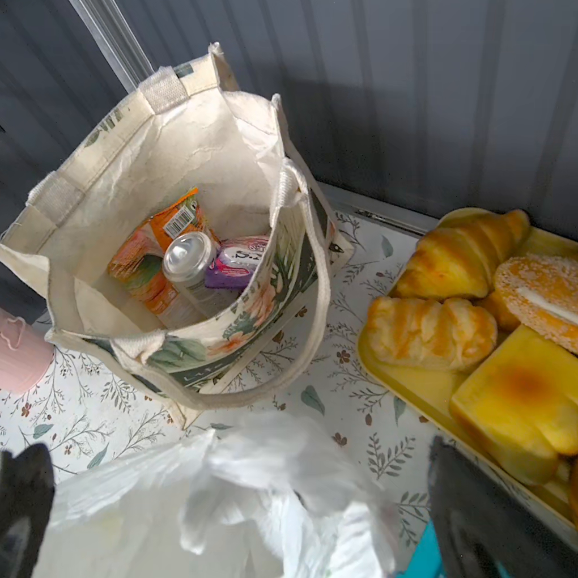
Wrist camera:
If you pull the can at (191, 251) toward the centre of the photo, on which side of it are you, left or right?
Right

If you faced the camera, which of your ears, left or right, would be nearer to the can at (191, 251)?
Right

